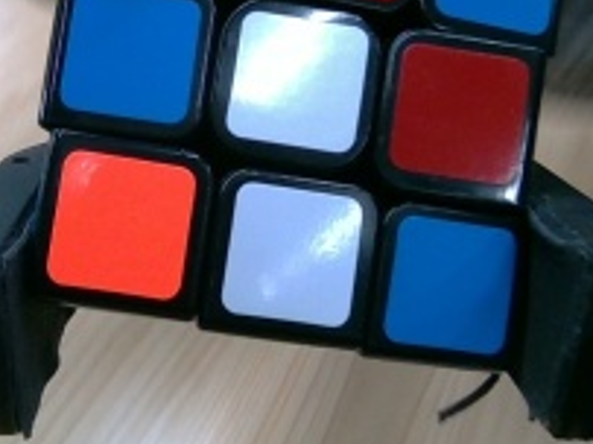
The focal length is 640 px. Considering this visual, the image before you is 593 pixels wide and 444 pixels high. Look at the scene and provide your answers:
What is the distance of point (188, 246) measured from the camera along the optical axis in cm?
7.8

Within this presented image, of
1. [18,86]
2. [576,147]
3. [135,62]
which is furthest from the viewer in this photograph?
[18,86]

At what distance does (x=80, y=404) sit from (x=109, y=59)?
5.60 inches

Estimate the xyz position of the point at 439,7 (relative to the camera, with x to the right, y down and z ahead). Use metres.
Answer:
(0.018, -0.028, 0.083)

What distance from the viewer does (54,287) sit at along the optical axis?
3.00 inches

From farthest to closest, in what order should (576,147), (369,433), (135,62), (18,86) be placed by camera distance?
(18,86), (576,147), (369,433), (135,62)

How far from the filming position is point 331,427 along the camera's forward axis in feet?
0.616

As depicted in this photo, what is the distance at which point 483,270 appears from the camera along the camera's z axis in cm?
8.6

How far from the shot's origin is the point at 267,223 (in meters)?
0.080

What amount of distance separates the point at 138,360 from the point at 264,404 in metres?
0.042

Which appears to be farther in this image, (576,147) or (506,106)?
(576,147)

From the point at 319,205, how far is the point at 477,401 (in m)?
0.135

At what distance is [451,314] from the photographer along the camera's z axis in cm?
8.5

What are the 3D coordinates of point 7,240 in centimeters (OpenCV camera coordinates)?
(-3.5, 0.2, 7.2)

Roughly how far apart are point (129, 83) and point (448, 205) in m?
0.044

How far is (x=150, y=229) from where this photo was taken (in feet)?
0.253

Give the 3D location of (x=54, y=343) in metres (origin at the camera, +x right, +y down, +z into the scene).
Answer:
(-0.034, 0.017, 0.087)

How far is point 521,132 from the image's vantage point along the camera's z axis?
0.086 metres

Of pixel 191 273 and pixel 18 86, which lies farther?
pixel 18 86

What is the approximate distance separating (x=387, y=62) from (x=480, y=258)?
0.028 m

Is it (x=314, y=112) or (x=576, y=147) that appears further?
(x=576, y=147)

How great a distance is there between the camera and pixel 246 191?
0.261 ft

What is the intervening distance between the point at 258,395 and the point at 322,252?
0.403 feet
